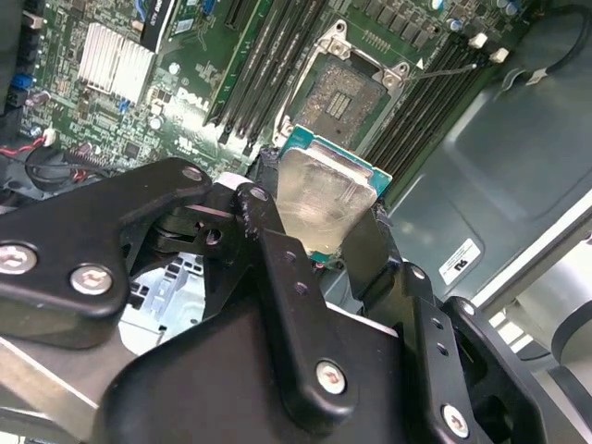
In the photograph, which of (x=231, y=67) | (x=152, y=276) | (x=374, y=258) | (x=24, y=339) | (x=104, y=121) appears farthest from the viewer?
(x=152, y=276)

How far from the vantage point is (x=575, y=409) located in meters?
0.260

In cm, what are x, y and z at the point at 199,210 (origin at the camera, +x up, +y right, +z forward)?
(0.3, -2.6, 10.0)

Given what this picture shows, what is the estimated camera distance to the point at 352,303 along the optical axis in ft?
1.068

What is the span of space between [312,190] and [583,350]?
0.981 ft

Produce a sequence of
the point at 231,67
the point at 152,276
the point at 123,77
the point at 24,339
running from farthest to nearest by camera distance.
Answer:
the point at 152,276
the point at 123,77
the point at 231,67
the point at 24,339

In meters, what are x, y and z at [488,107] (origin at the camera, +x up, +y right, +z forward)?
(0.085, 0.146, 0.273)

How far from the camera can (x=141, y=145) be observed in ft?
0.989

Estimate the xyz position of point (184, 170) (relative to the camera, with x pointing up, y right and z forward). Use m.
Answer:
(0.014, -0.031, 0.103)

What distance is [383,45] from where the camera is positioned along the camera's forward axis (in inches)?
10.38

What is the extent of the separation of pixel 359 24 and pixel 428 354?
243 mm

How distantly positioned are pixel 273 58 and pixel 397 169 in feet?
0.448

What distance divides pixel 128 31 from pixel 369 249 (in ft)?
0.773

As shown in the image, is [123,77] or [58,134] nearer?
[123,77]

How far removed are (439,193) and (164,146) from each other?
0.223 metres

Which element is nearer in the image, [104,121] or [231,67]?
[231,67]

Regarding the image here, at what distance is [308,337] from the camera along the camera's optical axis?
0.067 metres

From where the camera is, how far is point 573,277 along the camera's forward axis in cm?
32.2

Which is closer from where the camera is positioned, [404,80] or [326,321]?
[326,321]

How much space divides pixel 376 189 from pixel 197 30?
19.3cm

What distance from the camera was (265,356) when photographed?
0.067 m

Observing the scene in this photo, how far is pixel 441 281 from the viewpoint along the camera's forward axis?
23.8 cm

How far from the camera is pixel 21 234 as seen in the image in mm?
61
